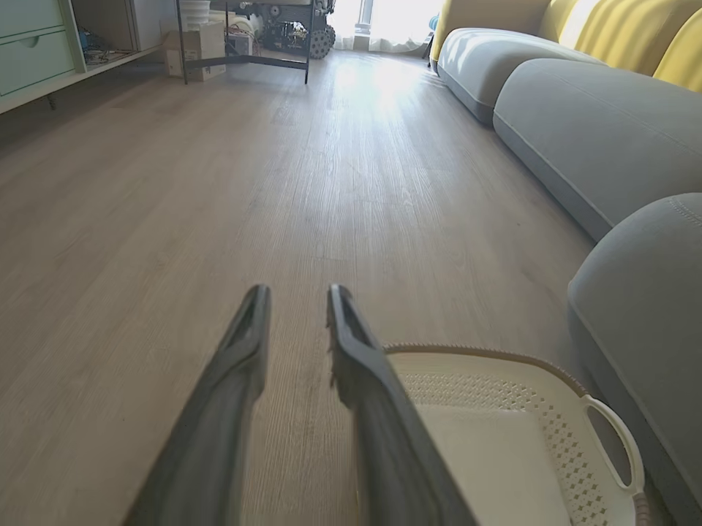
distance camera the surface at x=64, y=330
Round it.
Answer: 0.60 m
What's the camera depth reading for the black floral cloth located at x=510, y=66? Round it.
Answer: I don't see the black floral cloth anywhere in the frame.
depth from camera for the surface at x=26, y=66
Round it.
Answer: 1.05 m
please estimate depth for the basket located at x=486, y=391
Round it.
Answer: 0.53 m
